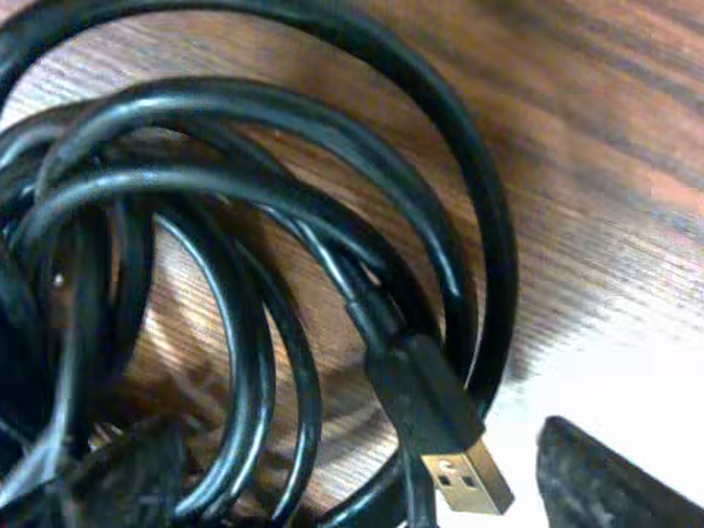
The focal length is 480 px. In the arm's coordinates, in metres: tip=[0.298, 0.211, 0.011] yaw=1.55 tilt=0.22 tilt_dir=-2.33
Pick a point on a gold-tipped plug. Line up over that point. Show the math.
Gold-tipped plug: at (465, 477)
Going straight down, the gripper lands at: (379, 382)
Gap right in the image: about 0.019 m
Gap up in the image: about 0.001 m
Image right, in the arm's axes = (cos(yaw), sin(yaw)) = (cos(1.55), sin(1.55)) = (0.021, 1.000)
Image up, in the arm's axes = (-sin(yaw), cos(yaw)) = (-1.000, 0.021)
Move = gap right * image right + gap up * image up = 0.019 * (0.021, 1.000) + 0.001 * (-1.000, 0.021) = (-0.001, 0.019) m
Goal = tip + move = (0.298, 0.211) + (-0.001, 0.019) = (0.297, 0.230) m
Distance to move = sqrt((-0.001)^2 + 0.019^2) = 0.019 m
Lined up before the move (within 0.02 m)? 0.019 < 0.02, so yes
